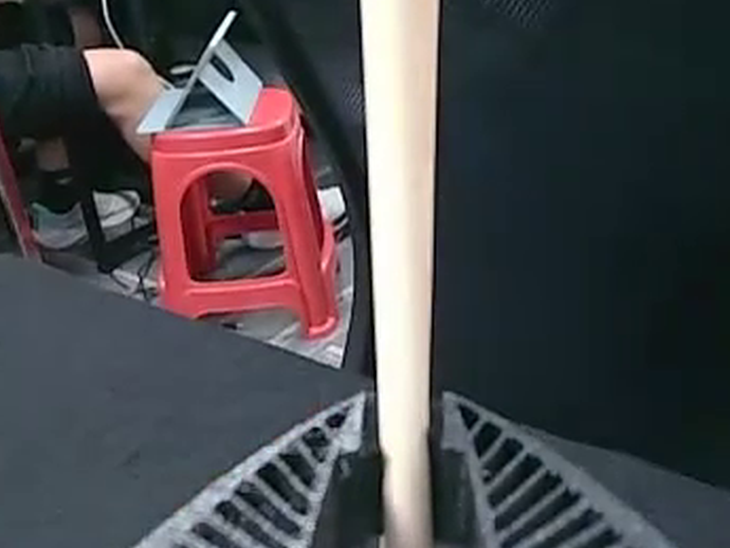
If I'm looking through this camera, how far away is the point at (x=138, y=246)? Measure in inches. 77.5 inches
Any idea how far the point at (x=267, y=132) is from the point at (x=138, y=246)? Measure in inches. 19.8 inches
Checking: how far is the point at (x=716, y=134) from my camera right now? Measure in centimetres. 45.3 centimetres
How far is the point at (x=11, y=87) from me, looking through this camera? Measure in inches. 66.8 inches
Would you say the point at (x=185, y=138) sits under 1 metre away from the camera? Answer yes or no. no
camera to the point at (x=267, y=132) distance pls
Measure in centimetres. 159.3 centimetres
